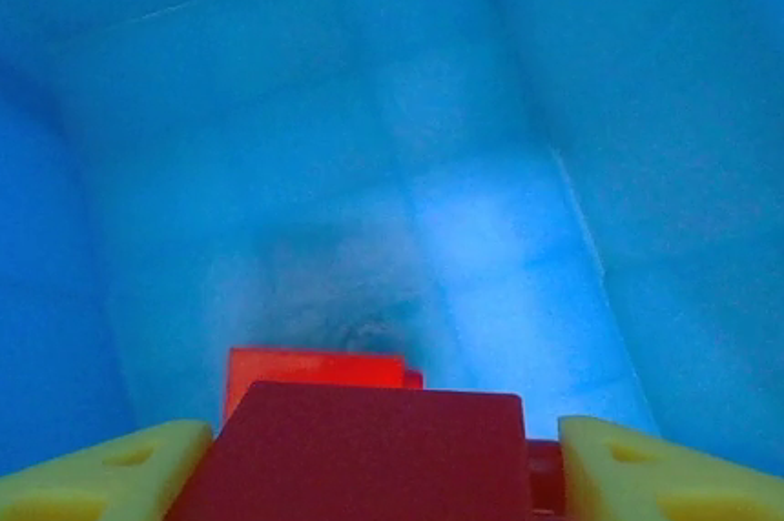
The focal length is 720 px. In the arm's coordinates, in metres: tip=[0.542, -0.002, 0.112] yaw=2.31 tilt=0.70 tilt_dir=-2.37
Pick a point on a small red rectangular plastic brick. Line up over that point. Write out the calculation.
Small red rectangular plastic brick: pixel (349, 501)
Going straight down, the gripper lands at: (378, 456)
Offset right in the picture ≈ -0.003 m
Offset up in the picture ≈ -0.002 m
Picture right, in the arm's axes = (cos(yaw), sin(yaw)) = (cos(2.31), sin(2.31)) = (-0.674, 0.739)
Picture up, in the arm's axes = (-sin(yaw), cos(yaw)) = (-0.739, -0.674)
Move = offset right × picture right + offset up × picture up = -0.003 × (-0.674, 0.739) + (-0.002) × (-0.739, -0.674) = (0.004, -0.001) m
Target = tip + move = (0.542, -0.002) + (0.004, -0.001) = (0.546, -0.003) m
Distance to move = √(0.004² + (-0.001)²) = 0.004 m
Lined up before the move (within 0.02 m)? 0.004 < 0.02, so yes
